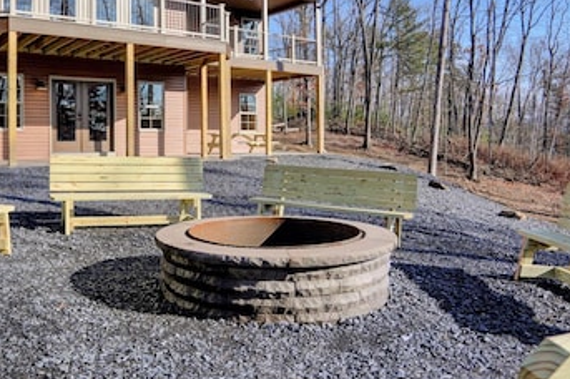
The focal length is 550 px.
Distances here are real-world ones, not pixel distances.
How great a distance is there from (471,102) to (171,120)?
15.5m

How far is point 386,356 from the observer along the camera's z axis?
3.59m

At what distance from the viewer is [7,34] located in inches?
467

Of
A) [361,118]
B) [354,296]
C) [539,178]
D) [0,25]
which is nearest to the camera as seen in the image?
[354,296]

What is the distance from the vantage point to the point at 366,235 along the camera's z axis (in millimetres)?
4715

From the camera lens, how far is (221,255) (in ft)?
12.6

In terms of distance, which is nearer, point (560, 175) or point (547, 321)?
point (547, 321)

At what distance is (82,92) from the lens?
50.7ft

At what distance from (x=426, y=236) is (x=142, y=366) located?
505 centimetres

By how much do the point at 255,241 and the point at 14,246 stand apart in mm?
2574

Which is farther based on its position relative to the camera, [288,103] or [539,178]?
[288,103]

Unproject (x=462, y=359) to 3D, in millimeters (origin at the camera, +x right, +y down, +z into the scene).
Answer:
(1067, 1030, 3660)

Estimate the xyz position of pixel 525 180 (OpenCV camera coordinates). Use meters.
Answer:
(9.76, -0.48, 24.12)

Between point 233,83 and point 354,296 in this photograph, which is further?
point 233,83

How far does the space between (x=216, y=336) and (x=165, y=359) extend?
1.56ft

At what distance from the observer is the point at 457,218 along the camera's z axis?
368 inches

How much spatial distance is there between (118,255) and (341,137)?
2535 centimetres

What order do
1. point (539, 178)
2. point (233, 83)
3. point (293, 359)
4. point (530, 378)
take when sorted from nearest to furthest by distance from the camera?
point (530, 378), point (293, 359), point (233, 83), point (539, 178)

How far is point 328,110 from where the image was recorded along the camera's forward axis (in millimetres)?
37539

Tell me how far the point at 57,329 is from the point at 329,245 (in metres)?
2.06

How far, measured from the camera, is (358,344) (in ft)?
12.2

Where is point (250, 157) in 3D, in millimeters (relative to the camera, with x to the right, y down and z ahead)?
(-1094, -1003, 16617)

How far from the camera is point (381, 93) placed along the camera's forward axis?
38.3 m
